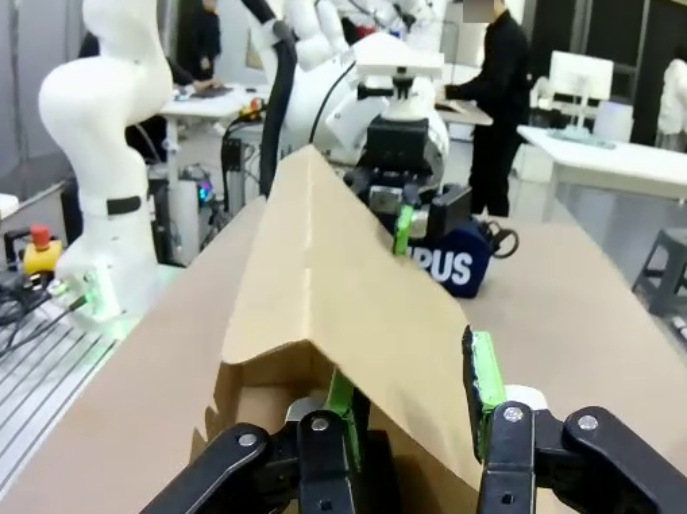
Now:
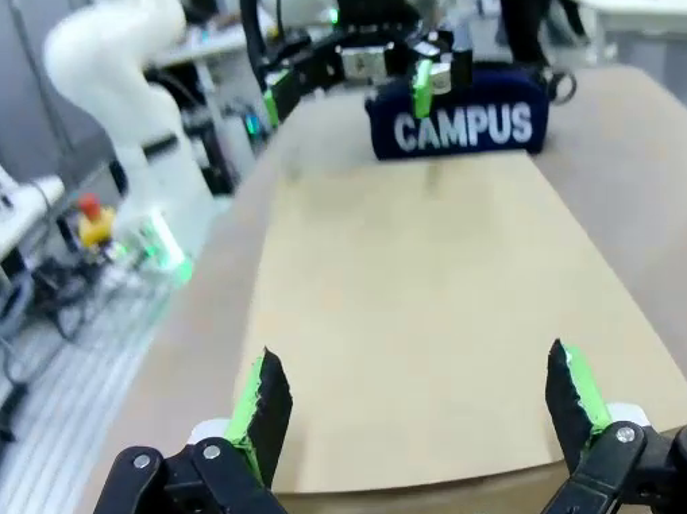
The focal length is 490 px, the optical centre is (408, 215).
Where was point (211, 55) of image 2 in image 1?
[182, 117]
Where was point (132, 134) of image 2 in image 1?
[101, 185]
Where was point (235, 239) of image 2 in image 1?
[177, 315]
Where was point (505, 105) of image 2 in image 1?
[450, 252]
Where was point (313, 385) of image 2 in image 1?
hidden
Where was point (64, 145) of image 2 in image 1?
[23, 155]
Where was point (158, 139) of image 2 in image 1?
[123, 197]
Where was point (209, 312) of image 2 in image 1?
[143, 378]
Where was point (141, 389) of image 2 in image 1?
[68, 432]
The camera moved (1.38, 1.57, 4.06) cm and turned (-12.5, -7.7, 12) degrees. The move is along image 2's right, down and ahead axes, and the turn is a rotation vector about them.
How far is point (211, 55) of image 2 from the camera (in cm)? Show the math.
Same point in image 1: (182, 117)
Lens distortion: too large to triangulate
Depth ≈ 205.5 cm
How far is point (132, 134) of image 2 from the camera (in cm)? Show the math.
Same point in image 1: (101, 185)
Lens distortion: too large to triangulate
Depth ≈ 58.0 cm
